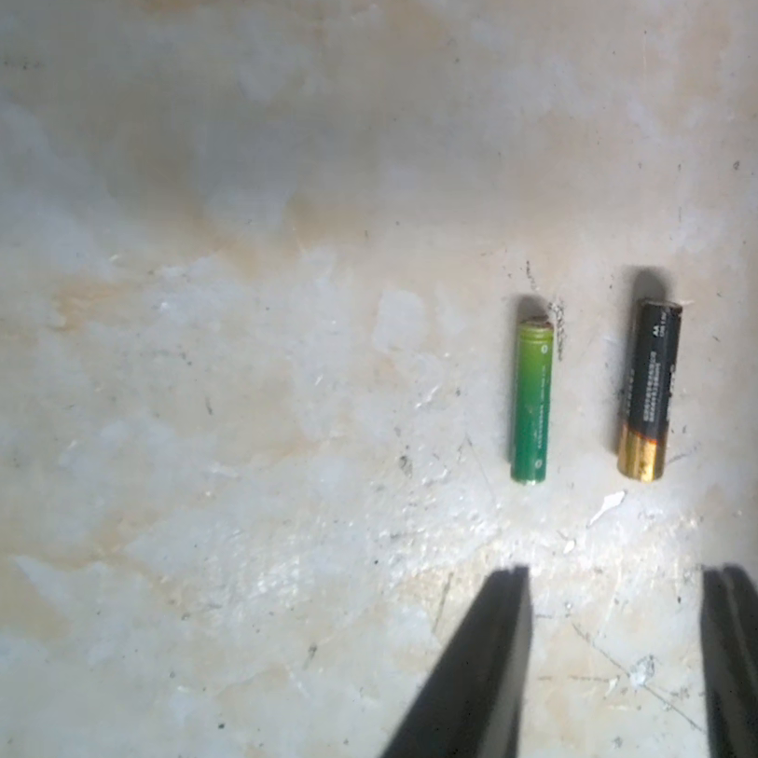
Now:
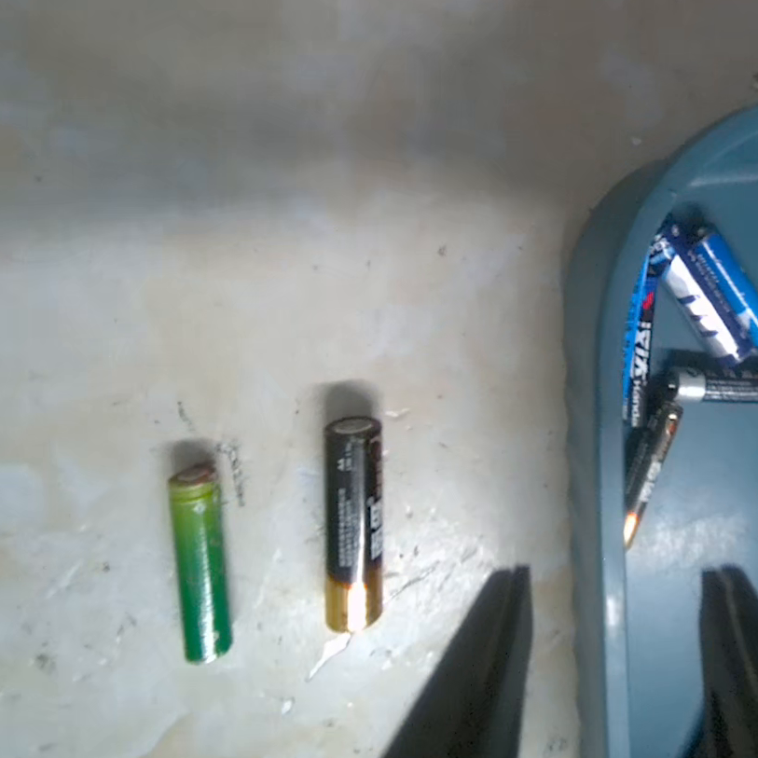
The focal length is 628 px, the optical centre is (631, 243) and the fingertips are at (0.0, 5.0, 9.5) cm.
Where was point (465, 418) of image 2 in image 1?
[736, 317]
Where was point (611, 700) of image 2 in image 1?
out of view
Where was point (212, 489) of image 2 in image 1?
[549, 336]
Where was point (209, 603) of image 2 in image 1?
[540, 432]
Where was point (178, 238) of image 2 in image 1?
[545, 123]
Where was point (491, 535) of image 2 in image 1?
[744, 428]
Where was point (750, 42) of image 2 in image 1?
out of view
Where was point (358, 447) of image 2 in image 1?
[670, 318]
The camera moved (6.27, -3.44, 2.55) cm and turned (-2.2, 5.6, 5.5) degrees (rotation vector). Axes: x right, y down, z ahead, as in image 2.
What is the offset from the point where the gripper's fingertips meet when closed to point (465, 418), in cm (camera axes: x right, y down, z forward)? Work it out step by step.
Match in image 1: (736, 317)
Lens distortion: small
Corrected for the turn = (736, 317) rotated by (2.2, -5.6, -5.5) degrees = (679, 285)
Parallax in x = 679 - 465 = 214 px
Pixels from centre = 679 - 631 = 48 px
Depth = (focal length · move right - pixels from centre · move ahead) / parallax = (628 · 6.27 - 48 · 2.55) / 214 = (3937.56 - 122.4) / 214 = 3815.16 / 214 = 17.8 cm
Right of the camera ≈ -4.7 cm
Down from the camera ≈ 4.7 cm
From the fingertips = (right, down, depth) - fingertips = (-4.7, 4.7, 17.8) - (0.0, 5.0, 9.5) = (-4.7, -0.3, 8.3) cm
Between the fingers? no
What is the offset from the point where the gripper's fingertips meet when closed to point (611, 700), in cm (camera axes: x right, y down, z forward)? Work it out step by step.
Match in image 1: out of view, so can't triangulate
Depth ≈ 12.7 cm
Right of the camera ≈ -0.4 cm
Down from the camera ≈ 8.7 cm
From the fingertips = (right, down, depth) - fingertips = (-0.4, 8.7, 12.7) - (0.0, 5.0, 9.5) = (-0.4, 3.7, 3.2) cm
Between the fingers? no
